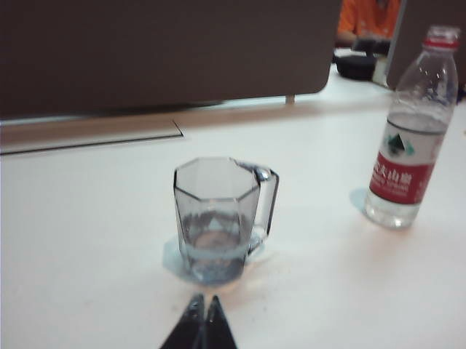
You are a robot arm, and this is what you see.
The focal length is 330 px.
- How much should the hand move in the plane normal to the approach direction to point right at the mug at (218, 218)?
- 0.9 centimeters left / 8.6 centimeters down
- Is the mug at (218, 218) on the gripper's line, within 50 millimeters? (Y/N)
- N
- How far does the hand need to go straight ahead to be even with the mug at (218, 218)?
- 16.0 centimeters
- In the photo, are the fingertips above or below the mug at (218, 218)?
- below
